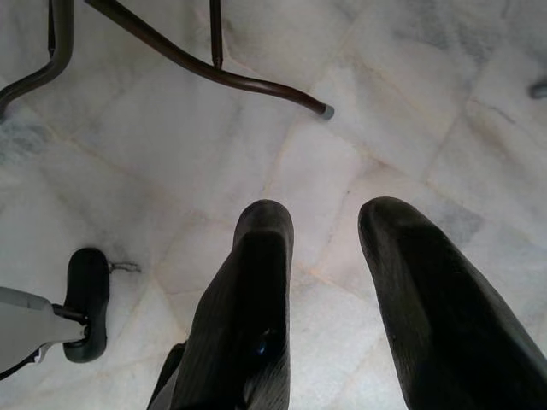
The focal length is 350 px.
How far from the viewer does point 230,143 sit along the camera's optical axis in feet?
2.163

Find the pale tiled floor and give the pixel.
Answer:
(170,128)

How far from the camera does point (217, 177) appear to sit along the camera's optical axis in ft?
2.145

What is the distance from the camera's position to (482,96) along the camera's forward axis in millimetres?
703

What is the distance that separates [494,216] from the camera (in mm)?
689

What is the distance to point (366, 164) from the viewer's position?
0.675 m

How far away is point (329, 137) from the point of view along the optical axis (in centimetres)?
67.3

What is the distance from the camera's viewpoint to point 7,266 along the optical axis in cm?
62.2

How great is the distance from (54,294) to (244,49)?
578mm

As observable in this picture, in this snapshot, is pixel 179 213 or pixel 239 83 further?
pixel 179 213

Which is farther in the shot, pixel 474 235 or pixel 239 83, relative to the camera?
pixel 474 235

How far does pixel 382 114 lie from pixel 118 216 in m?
0.543

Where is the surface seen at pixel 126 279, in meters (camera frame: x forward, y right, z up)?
(0.634, -0.272, -0.144)

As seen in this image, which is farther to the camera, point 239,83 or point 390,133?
point 390,133

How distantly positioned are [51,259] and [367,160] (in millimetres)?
619

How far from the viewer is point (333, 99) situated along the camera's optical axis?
0.679 m

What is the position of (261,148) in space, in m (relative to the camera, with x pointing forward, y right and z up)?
(0.663, -0.025, 0.102)

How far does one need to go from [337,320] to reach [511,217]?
1.335 ft
